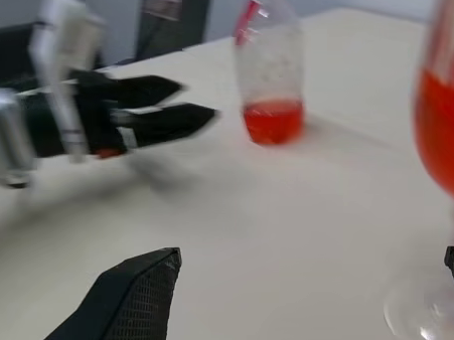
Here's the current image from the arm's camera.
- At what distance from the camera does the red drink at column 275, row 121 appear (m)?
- 0.373 meters.
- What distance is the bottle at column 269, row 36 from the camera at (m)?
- 0.330 meters.
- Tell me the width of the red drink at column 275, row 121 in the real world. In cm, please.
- 5.5 centimeters.
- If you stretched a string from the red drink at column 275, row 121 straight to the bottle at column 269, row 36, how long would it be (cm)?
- 7.4 centimeters.
